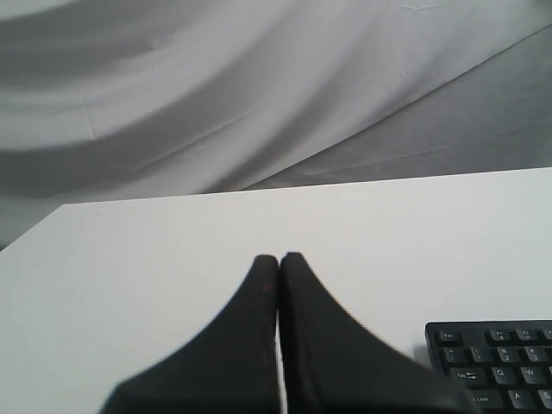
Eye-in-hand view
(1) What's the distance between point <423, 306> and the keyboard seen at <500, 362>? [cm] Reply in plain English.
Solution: The distance is about 9.8 centimeters.
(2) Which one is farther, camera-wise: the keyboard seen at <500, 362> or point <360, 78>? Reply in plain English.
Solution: Probably point <360, 78>.
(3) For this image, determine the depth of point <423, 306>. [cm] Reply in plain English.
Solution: Looks like 39.2 centimeters.
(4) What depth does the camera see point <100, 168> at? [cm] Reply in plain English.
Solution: 117.4 centimeters or so.
